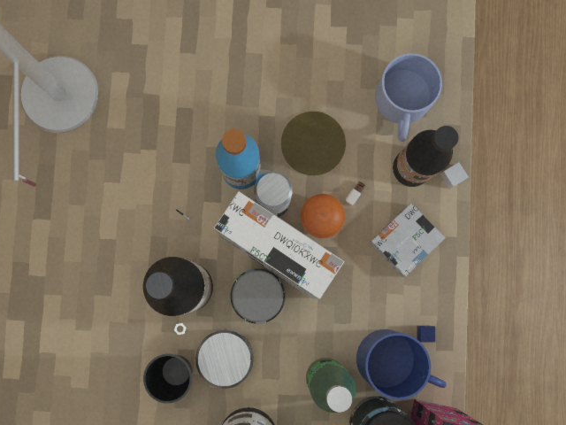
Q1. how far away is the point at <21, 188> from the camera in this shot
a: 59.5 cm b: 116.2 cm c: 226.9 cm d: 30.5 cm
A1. b

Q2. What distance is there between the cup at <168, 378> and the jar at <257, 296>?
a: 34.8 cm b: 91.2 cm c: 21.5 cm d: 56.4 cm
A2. c

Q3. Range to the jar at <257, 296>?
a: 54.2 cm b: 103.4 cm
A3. b

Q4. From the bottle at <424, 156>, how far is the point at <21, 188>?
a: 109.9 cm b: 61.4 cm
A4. b

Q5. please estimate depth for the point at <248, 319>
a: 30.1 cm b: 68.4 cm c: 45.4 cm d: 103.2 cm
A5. d

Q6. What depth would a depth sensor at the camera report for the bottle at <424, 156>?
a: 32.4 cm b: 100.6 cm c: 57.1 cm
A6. b

